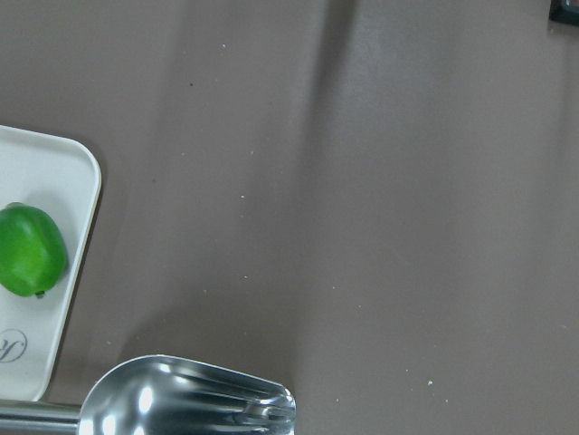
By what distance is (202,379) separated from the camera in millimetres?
303

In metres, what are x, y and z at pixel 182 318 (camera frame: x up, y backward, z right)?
(-0.081, -0.332, -0.086)

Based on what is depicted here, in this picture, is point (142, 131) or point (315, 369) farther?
point (142, 131)

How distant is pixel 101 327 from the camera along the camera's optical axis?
0.33 metres

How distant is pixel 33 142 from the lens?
0.35m

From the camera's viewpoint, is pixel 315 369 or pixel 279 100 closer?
pixel 315 369

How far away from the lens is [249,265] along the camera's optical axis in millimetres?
334

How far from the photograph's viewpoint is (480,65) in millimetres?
343

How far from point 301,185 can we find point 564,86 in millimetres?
228

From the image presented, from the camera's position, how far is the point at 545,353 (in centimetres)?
31.5

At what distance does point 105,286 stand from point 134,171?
9.6 centimetres

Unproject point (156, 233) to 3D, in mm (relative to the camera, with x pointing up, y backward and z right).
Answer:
(-14, -341, -109)

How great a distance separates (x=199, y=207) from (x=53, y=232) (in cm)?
11.1

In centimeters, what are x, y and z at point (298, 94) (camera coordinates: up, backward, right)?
(10.1, -34.8, 0.7)

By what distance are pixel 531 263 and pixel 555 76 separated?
154 millimetres

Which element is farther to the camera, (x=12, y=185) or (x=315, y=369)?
(x=12, y=185)

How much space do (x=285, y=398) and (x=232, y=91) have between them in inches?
9.77

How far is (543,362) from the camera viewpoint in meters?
0.32

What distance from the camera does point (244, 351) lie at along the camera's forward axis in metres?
0.33

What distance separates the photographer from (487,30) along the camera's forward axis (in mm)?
346

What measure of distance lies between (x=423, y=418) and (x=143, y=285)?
0.787 ft
